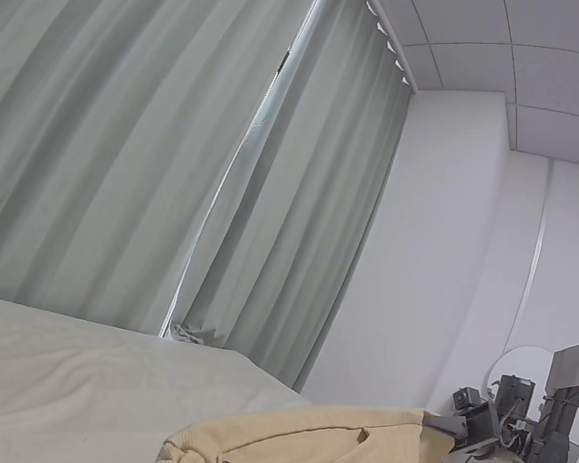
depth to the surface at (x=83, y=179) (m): 0.95
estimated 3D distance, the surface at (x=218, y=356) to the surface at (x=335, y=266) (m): 1.11
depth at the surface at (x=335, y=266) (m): 2.25
